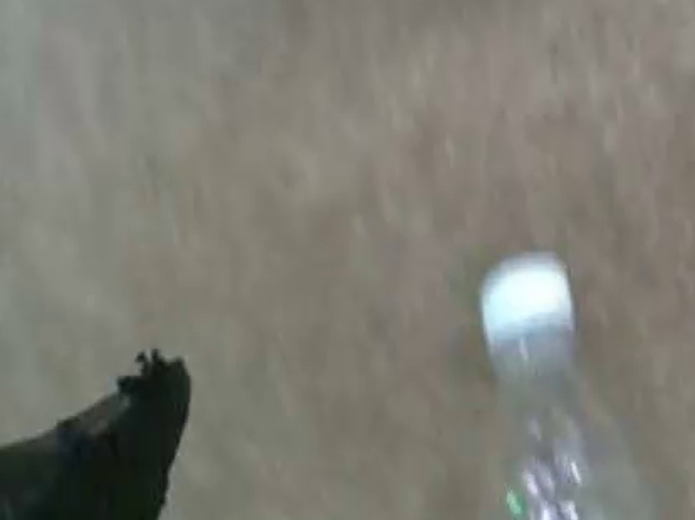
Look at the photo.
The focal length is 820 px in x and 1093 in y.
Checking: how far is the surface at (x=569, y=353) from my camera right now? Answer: roughly 28.8 cm
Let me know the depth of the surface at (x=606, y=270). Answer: roughly 31.3 cm
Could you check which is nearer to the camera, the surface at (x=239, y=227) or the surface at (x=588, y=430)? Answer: the surface at (x=588, y=430)
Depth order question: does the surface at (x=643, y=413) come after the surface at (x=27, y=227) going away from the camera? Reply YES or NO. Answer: NO
